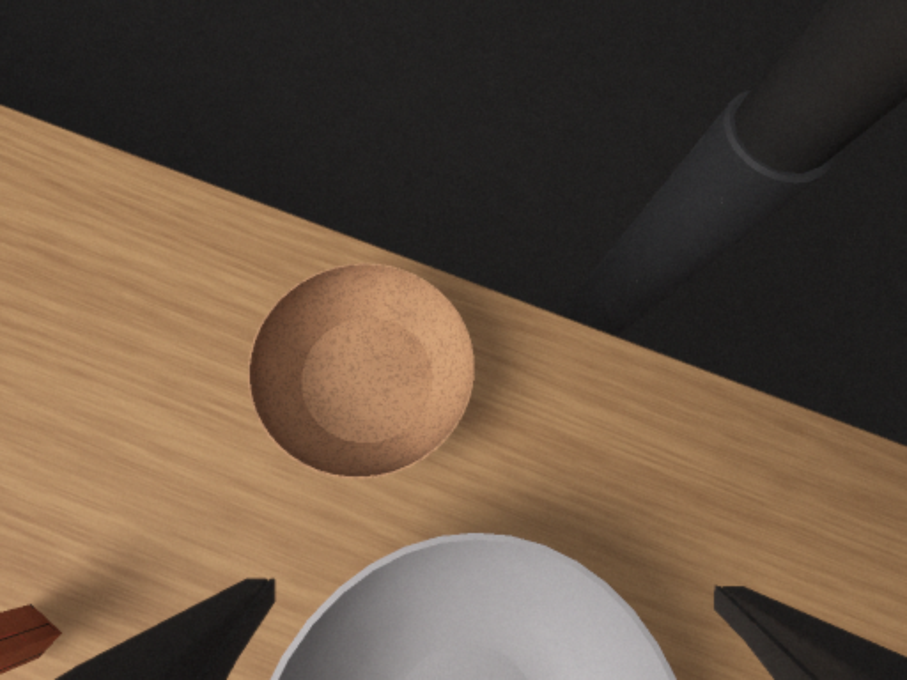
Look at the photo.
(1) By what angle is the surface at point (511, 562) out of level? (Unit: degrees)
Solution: About 55 deg
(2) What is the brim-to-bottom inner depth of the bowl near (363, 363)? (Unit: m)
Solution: About 0.032 meters
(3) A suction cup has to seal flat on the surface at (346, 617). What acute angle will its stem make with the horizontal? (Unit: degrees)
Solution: About 35 deg
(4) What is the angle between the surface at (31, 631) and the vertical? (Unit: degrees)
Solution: About 0 deg
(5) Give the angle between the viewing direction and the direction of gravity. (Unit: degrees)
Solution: About 19 deg
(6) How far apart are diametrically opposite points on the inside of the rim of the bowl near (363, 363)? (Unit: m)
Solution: About 0.120 meters
